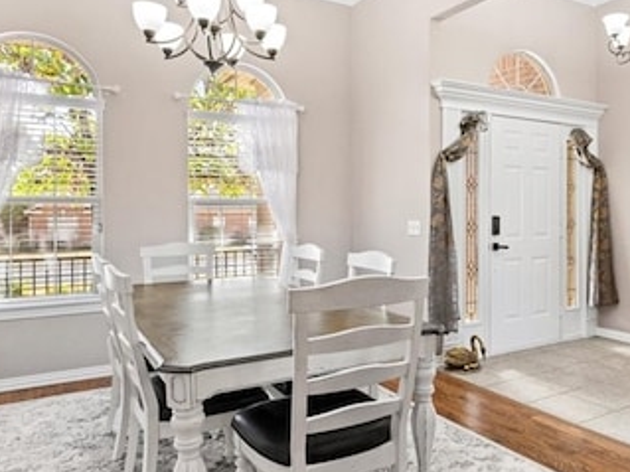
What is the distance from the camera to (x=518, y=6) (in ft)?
16.2

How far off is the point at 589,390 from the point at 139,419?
9.69 feet

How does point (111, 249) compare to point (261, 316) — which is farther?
point (111, 249)

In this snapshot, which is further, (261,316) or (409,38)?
(409,38)

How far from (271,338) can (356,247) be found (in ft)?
10.8

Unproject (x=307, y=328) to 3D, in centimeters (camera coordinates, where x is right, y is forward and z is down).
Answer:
(-1, 162, 27)

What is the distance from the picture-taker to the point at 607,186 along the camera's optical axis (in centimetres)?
517

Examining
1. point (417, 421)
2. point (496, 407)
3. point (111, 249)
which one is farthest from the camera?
point (111, 249)

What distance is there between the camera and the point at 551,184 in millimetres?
4996

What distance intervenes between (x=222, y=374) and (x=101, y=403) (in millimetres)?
2274

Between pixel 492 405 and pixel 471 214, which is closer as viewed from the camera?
pixel 492 405

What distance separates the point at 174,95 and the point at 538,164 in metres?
3.17

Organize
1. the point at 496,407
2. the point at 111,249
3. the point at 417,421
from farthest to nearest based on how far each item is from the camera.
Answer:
the point at 111,249 > the point at 496,407 > the point at 417,421

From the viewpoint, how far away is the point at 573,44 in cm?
521

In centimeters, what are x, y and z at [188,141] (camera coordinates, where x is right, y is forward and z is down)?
(-98, 465, -75)

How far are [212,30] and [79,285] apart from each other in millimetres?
2456

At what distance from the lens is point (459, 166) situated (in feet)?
14.8

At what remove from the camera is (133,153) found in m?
4.47

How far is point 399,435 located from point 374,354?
1.02ft

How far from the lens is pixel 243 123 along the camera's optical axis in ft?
15.9

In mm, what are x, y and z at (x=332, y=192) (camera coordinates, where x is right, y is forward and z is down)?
(194, 5235, -399)

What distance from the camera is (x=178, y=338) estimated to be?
213 centimetres

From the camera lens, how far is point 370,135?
199 inches
